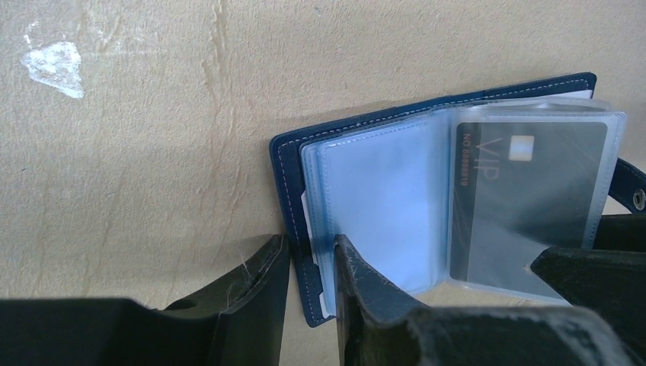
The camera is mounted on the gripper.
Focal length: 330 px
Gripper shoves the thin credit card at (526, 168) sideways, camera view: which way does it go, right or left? right
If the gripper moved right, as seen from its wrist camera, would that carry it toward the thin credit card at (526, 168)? yes
